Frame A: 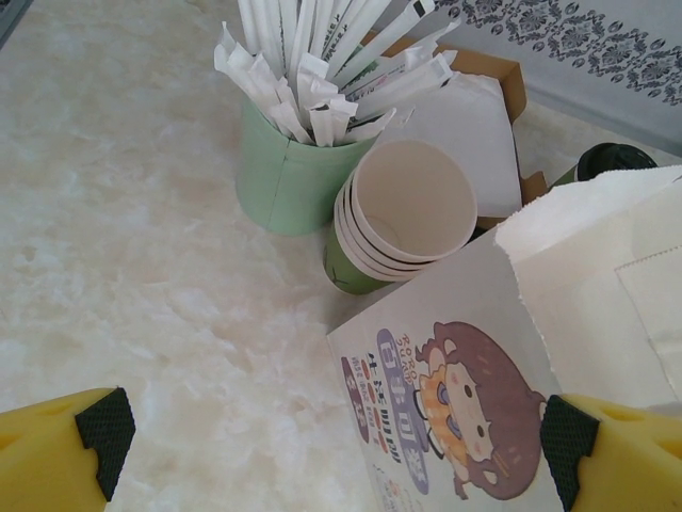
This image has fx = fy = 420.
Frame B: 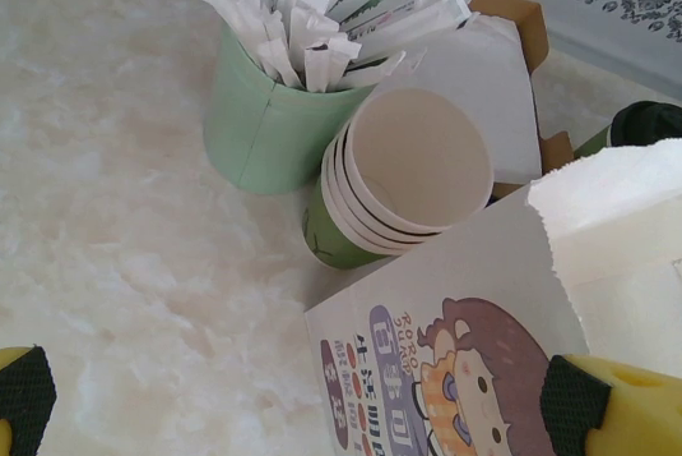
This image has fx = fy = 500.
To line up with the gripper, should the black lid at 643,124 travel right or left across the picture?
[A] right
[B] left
B
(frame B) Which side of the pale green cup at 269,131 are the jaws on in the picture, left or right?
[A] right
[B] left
A
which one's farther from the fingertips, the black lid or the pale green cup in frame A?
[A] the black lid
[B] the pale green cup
A
